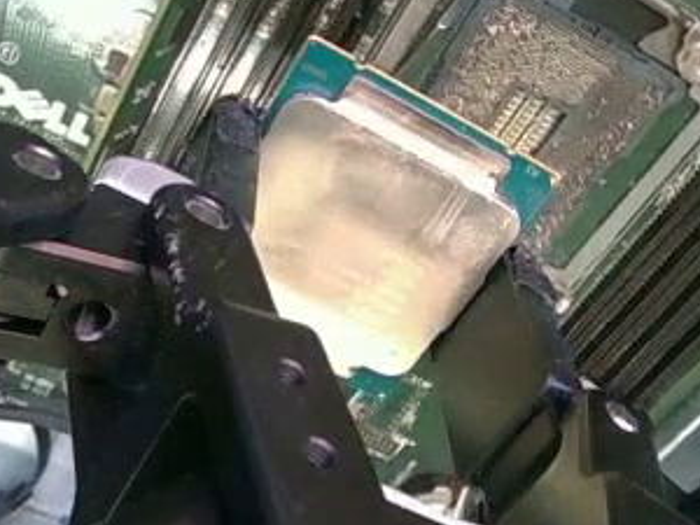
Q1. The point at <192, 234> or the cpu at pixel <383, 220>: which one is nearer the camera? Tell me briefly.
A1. Going with the point at <192, 234>.

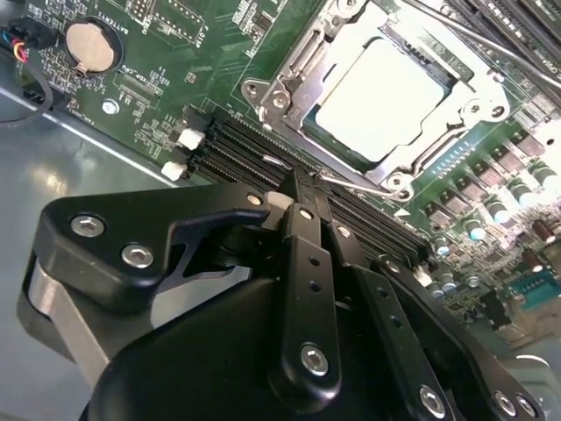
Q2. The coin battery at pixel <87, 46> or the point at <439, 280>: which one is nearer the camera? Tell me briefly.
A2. Going with the coin battery at pixel <87, 46>.

